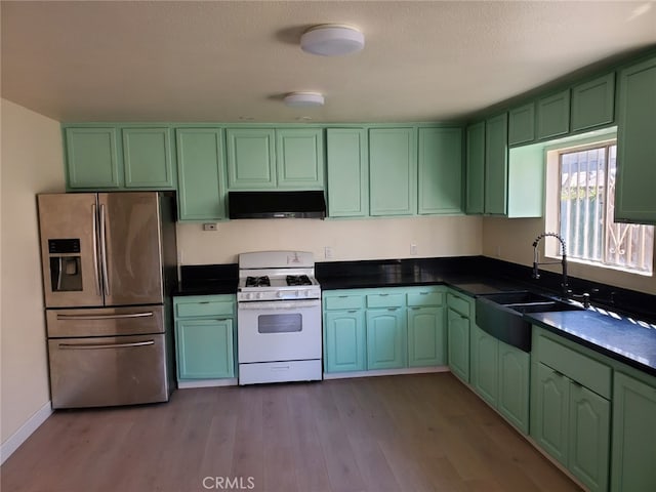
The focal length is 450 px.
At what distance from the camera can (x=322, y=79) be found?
272 cm

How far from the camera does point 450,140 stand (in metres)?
4.32

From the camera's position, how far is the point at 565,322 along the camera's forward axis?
2609mm

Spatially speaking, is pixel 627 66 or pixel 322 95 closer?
pixel 627 66

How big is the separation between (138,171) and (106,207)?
615mm

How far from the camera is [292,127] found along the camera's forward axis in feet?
13.6

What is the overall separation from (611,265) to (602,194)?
1.65ft

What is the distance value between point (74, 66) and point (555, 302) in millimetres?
3324

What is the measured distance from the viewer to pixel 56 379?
3.55m

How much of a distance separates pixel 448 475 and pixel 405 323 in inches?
63.3

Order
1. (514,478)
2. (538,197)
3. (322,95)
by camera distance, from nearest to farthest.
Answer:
(514,478)
(322,95)
(538,197)

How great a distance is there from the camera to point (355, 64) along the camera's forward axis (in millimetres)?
2418

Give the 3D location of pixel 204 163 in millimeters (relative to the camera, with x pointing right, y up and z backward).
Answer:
(-1121, 749, -4059)

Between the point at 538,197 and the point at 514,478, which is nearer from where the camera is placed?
the point at 514,478

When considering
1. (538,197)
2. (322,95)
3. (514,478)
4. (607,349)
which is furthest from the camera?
(538,197)

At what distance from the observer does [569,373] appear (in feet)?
8.09

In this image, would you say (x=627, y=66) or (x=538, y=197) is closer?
(x=627, y=66)

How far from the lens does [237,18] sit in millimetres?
1805

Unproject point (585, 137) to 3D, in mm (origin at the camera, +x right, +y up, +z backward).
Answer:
(1776, 745, -3080)

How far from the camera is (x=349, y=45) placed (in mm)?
1979

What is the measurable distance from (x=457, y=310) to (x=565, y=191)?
1.30 meters

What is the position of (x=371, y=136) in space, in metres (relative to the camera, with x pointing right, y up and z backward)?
(0.41, 1.03, -4.23)

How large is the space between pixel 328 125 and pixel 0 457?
11.5ft
